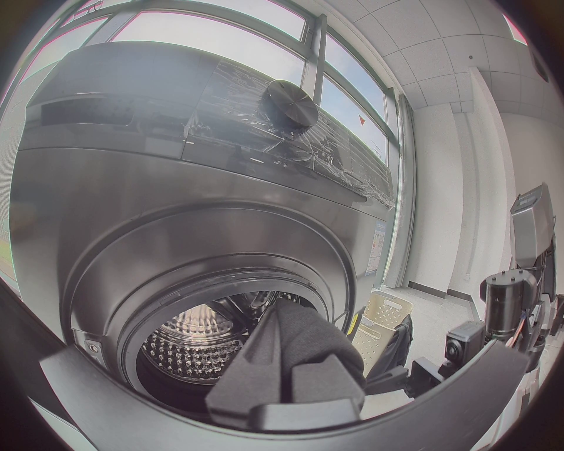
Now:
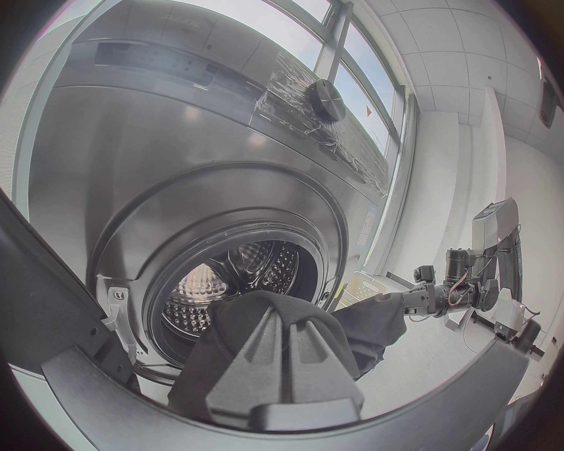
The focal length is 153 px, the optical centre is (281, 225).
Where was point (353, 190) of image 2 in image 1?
[350, 211]
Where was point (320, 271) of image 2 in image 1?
[323, 314]
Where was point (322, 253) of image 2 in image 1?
[321, 293]
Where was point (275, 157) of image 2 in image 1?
[225, 191]
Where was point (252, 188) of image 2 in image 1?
[204, 235]
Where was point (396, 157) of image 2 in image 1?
[398, 162]
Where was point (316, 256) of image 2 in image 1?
[313, 300]
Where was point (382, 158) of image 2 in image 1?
[383, 166]
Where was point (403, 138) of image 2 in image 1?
[402, 140]
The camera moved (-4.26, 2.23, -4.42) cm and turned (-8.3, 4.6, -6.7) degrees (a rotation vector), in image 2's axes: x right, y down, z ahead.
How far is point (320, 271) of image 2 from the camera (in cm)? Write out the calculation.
Match in image 1: (323, 314)
Lens distortion: too large to triangulate
Estimated depth ≈ 28.5 cm
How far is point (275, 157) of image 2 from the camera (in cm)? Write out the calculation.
Match in image 1: (225, 191)
Lens distortion: small
Corrected for the turn = (225, 191) rotated by (8.3, -4.6, 6.7) degrees = (214, 157)
Parallax in x = 214 - 275 = -61 px
Pixels from centre = 214 - 281 = -67 px
Depth = (focal length × move right - pixels from centre × move ahead) / parallax = (153 × (-4.26) - (-67) × (-4.42)) / (-61) = (-651.78 - 296.14) / (-61) = -947.92 / (-61) = 15.5 cm
